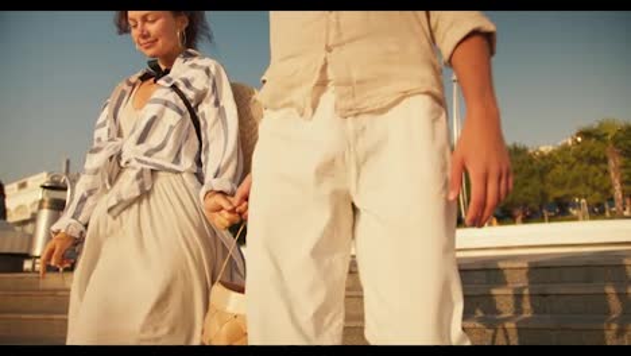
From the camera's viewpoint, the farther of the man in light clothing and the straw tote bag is the straw tote bag.
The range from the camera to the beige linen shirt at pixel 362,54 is 1.8 metres.
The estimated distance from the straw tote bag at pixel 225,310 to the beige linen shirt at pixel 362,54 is 0.9 metres.
